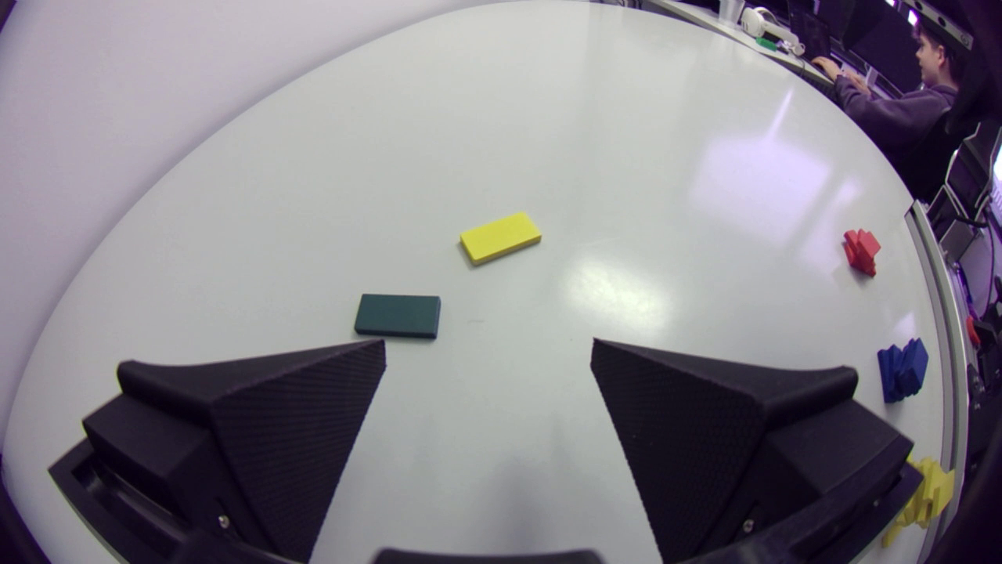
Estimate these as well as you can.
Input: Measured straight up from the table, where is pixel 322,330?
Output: 0.0cm
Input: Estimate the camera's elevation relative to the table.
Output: 15.5cm
